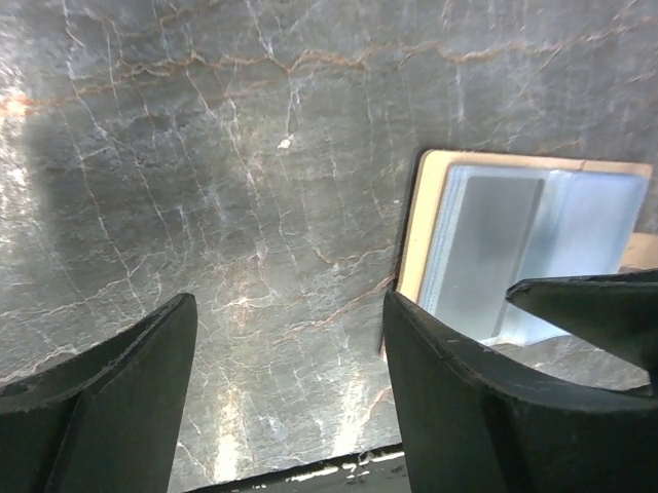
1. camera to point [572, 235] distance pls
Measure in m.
about 0.246 m
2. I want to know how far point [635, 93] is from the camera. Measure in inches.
about 9.5 in
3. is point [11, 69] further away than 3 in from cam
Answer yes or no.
yes
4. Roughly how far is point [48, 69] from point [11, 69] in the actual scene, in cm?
about 1.0 cm
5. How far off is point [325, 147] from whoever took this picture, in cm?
about 17.2 cm
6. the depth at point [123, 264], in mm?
about 152 mm
